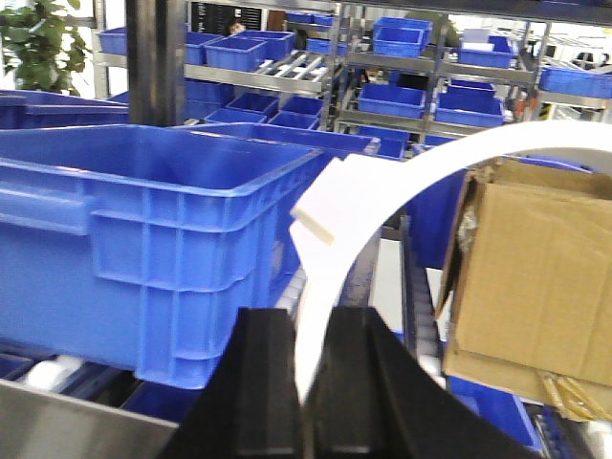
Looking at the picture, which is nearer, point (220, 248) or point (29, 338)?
point (220, 248)

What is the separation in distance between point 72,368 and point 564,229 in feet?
1.425

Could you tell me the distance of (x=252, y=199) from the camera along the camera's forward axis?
1.243 ft

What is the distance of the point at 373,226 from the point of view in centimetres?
11.1

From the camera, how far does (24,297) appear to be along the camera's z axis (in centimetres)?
39.7

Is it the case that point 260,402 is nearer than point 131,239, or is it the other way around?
point 260,402

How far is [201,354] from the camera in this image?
1.198 ft

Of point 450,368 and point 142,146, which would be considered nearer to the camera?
point 450,368

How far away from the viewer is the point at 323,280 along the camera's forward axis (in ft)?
0.354

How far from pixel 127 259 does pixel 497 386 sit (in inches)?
13.09

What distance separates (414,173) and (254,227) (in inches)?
11.57

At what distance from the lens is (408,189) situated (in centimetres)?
11.3

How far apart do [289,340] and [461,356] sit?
37.3cm

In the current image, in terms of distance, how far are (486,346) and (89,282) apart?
1.098 ft

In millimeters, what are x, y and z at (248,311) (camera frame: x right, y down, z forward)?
(-13, 23, 110)

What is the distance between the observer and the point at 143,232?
1.089 feet

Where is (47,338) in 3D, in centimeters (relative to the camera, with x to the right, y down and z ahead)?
(-22.0, 10.7, 40.6)

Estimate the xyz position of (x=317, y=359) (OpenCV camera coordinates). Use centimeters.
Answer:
(0.3, 3.1, 10.0)

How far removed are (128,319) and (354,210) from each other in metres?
0.296

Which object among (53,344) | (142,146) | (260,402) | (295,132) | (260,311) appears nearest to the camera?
(260,402)

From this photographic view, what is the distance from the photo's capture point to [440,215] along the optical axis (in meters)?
0.842

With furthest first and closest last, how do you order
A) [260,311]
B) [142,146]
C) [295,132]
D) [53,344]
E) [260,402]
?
[295,132], [142,146], [53,344], [260,311], [260,402]

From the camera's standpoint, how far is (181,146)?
0.749 meters
